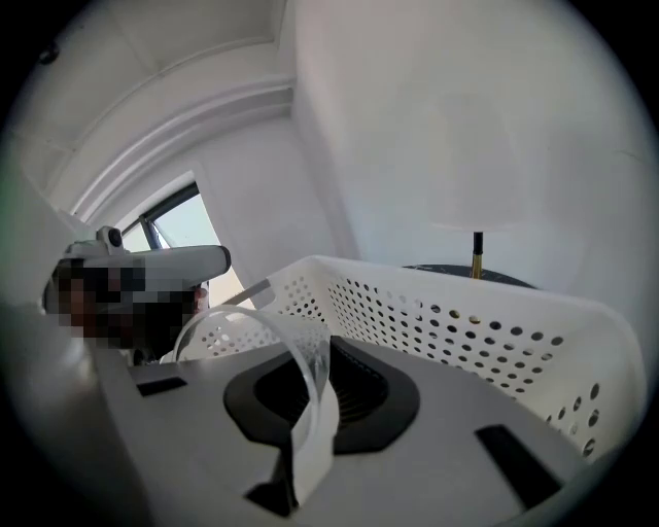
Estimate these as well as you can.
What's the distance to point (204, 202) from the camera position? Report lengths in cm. 113.0cm
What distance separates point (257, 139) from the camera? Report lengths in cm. 113.3cm
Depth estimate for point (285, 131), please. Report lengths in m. 1.180m
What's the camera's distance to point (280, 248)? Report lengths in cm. 145.5cm
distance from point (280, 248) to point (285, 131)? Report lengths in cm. 113.1cm
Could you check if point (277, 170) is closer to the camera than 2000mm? yes
